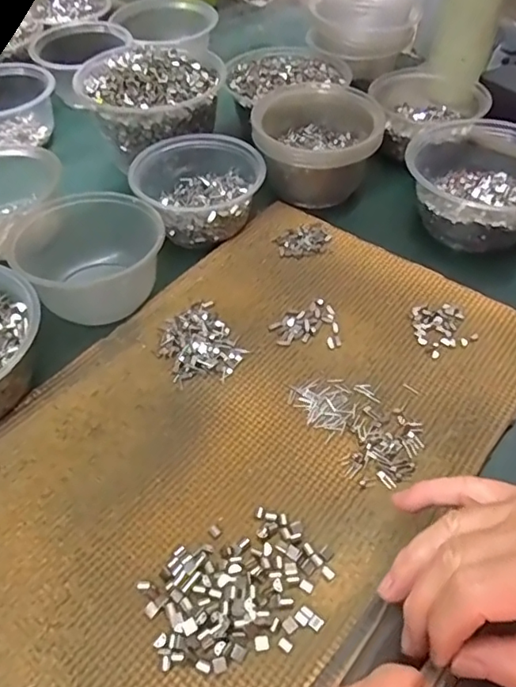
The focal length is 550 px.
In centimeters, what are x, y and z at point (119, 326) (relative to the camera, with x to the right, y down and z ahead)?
(-10.5, -1.3, 42.0)

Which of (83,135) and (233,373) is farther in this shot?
(83,135)

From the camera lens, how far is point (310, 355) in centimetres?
39.6

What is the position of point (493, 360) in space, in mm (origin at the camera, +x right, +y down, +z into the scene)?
(164, 12, 385)

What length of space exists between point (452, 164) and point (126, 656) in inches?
19.16

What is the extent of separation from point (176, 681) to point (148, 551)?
6.6cm

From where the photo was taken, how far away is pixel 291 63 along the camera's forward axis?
57.3 centimetres

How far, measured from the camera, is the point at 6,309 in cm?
37.5

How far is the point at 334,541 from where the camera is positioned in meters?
0.311

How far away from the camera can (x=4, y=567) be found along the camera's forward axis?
0.999 ft

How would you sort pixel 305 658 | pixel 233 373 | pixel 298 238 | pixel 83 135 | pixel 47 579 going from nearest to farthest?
1. pixel 305 658
2. pixel 47 579
3. pixel 233 373
4. pixel 298 238
5. pixel 83 135

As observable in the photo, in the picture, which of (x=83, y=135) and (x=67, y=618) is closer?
(x=67, y=618)

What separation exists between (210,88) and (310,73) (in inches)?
4.76

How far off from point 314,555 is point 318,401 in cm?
10.2

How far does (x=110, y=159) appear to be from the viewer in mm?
574

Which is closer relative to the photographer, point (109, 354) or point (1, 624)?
point (1, 624)

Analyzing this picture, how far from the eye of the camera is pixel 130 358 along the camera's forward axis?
1.304ft

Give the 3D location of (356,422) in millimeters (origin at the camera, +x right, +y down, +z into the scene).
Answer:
(64, 51, 356)

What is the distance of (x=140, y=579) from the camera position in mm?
297

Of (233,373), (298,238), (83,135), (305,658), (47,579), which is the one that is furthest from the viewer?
(83,135)

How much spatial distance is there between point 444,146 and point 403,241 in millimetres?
104

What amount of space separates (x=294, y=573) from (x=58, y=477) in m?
0.154

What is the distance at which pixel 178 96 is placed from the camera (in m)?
0.502
